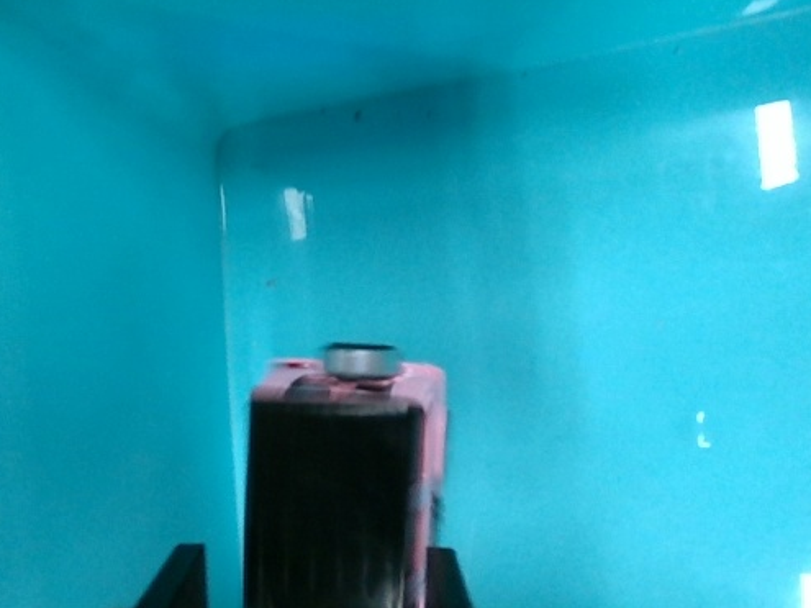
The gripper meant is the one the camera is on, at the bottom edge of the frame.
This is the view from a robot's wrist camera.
approach-axis distance from fingertips to the turquoise bin at x=110, y=117 ... 1.7 inches.
EE-frame vertical error the turquoise bin at x=110, y=117 ... Up: 5.0 inches.
the turquoise bin at x=110, y=117 sideways distance from gripper ... Left: 2.5 inches.
